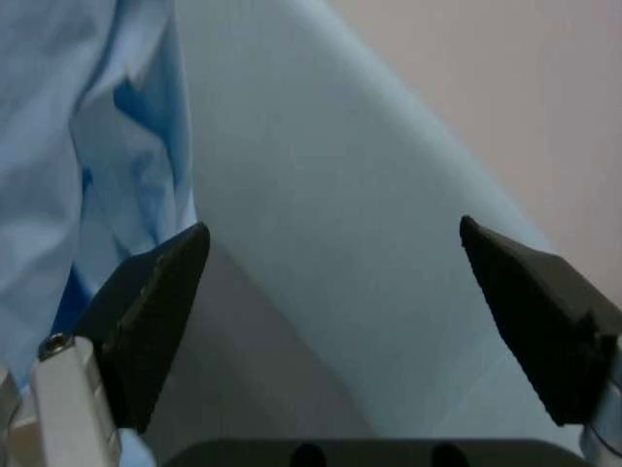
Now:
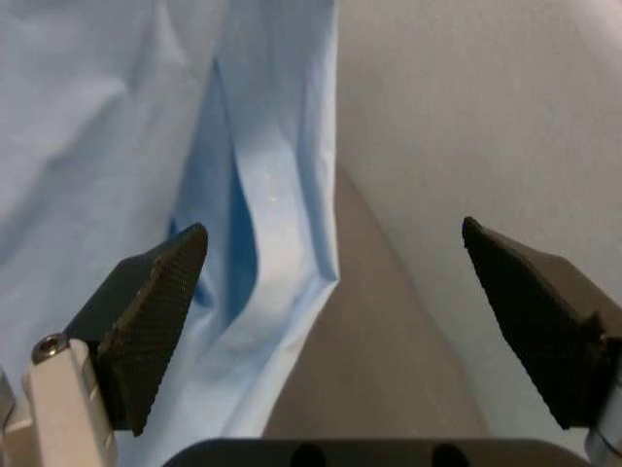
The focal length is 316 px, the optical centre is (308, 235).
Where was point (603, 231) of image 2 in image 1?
[399, 257]
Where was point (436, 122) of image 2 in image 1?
[271, 198]
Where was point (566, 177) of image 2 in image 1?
[368, 223]
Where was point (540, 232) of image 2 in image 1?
[361, 269]
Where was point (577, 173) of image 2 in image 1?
[374, 218]
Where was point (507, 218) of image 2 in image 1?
[337, 264]
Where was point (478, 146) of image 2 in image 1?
[305, 211]
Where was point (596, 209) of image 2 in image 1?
[391, 242]
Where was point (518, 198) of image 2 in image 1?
[341, 247]
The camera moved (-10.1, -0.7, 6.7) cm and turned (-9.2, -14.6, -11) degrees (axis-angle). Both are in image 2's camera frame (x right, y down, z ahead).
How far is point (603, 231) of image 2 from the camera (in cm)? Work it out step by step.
In image 1: (399, 257)
Lens distortion: small
Without the rotation = (399, 257) rotated by (9.2, 14.6, 11) degrees = (493, 233)
Parallax in x = 493 - 603 = -110 px
Pixels from centre = 493 - 308 = 185 px
Depth = (focal length × move right - pixels from centre × move ahead) / parallax = (316 × (-10.1) - 185 × 6.7) / (-110) = (-3191.6 - 1239.5) / (-110) = -4431.1 / (-110) = 40.3 cm
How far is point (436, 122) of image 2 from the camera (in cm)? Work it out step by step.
In image 1: (271, 198)
Lens distortion: small, but non-square pixels can throw off triangulation
Estimated depth ≈ 48.4 cm
